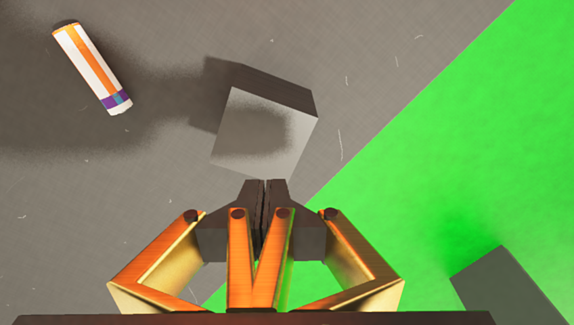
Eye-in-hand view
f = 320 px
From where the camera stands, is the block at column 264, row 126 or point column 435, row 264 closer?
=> block at column 264, row 126
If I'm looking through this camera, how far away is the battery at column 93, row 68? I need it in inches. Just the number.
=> 6.9
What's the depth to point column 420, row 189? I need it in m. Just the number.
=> 1.353
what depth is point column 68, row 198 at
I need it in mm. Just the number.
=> 236
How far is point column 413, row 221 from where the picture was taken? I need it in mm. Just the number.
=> 1444
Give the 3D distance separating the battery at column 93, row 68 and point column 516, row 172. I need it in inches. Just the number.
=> 61.5
